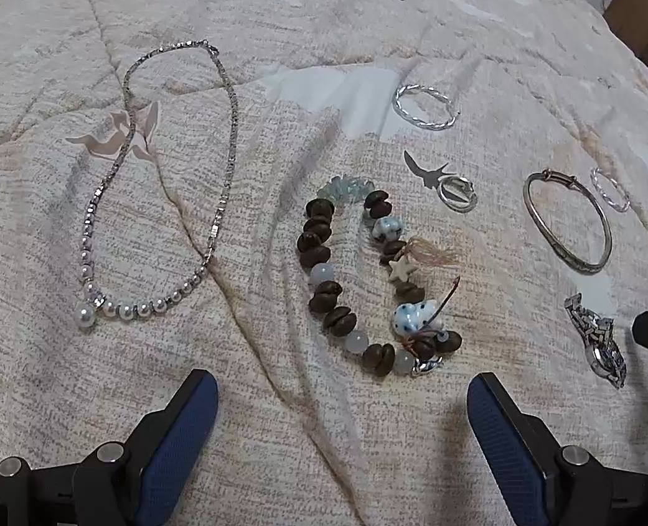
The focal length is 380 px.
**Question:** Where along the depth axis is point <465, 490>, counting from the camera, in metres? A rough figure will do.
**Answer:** It's about 0.11 metres away.

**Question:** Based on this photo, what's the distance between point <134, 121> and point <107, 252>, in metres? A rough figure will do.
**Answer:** That's roughly 0.07 metres.

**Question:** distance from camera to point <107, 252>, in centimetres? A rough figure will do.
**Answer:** About 12 centimetres from the camera.

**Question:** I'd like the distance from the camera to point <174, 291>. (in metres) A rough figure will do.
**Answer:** Looks like 0.12 metres.

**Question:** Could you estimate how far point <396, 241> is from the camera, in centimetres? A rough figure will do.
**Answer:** Its depth is about 15 centimetres.

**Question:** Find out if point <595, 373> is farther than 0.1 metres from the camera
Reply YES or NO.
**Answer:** YES.

